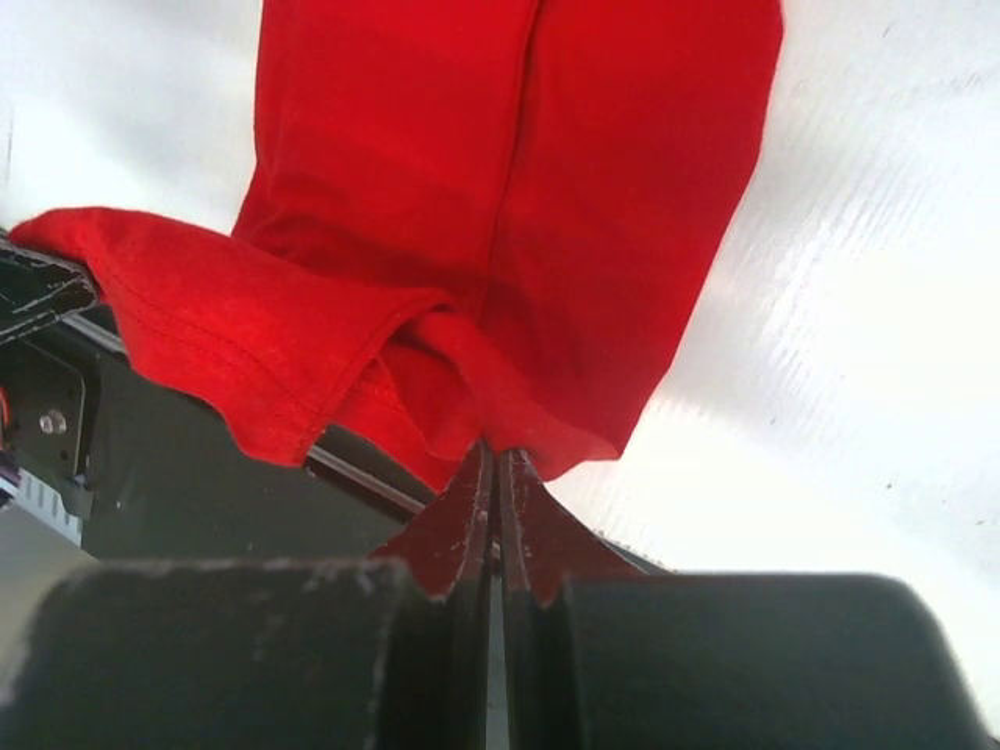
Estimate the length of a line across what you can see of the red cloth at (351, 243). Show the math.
Actual size ≈ 20.5 cm
Edges: (25, 243), (717, 243)
Apparent size = 717 − 25 = 692 px
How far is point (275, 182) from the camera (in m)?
0.249
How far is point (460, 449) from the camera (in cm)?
15.2
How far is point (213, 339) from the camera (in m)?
0.158
